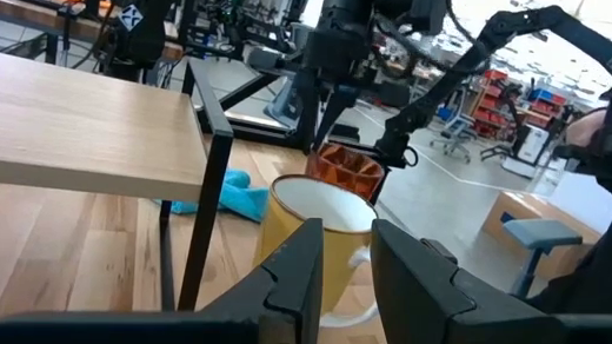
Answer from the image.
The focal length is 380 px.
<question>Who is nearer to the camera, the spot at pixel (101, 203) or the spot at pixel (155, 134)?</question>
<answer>the spot at pixel (155, 134)</answer>
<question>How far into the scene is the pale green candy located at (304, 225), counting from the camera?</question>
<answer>I don't see any pale green candy in this image.</answer>
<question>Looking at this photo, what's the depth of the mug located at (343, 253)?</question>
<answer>around 29.2 cm</answer>
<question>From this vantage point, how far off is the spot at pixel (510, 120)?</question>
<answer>around 412.6 cm</answer>
